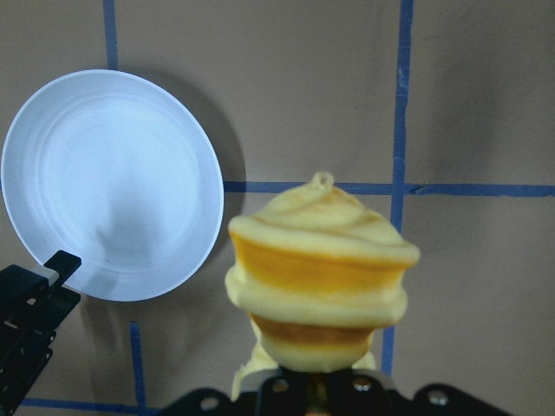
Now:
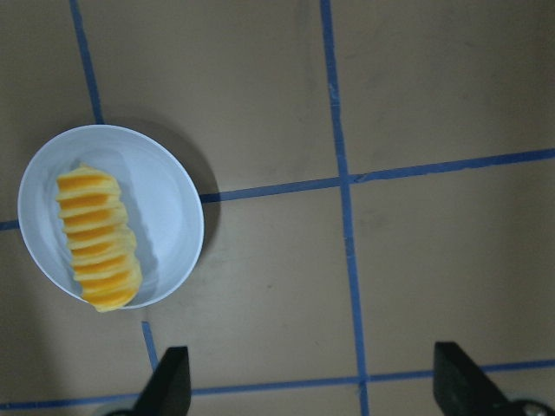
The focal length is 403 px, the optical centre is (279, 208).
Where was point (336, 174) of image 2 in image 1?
[390, 180]
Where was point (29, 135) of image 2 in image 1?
[29, 74]
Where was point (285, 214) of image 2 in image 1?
hidden
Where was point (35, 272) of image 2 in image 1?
[11, 238]
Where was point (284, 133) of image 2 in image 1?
[337, 119]
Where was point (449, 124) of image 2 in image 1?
[539, 141]
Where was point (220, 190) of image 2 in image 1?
[248, 179]
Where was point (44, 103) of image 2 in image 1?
[54, 38]
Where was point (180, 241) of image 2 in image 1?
[189, 229]
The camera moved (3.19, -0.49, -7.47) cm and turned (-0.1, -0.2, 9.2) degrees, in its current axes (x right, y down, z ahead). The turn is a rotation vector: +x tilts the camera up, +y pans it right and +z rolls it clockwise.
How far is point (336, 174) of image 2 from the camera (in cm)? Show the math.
Same point in image 1: (390, 180)
Lens distortion: small
With the camera's turn undone = (390, 180) rotated by (0.1, 0.2, -9.2) degrees = (386, 162)
Shift in x = 386 - 336 = 50 px
Pixels from centre = 386 - 279 = 107 px
Depth = (focal length * move right - pixels from centre * move ahead) / shift = (403 * 3.19 - 107 * (-7.47)) / 50 = (1285.57 - (-799.29)) / 50 = 2084.86 / 50 = 41.7 cm
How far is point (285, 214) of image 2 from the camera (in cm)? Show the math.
Same point in image 1: hidden, so can't triangulate
Estimated depth ≈ 43.3 cm
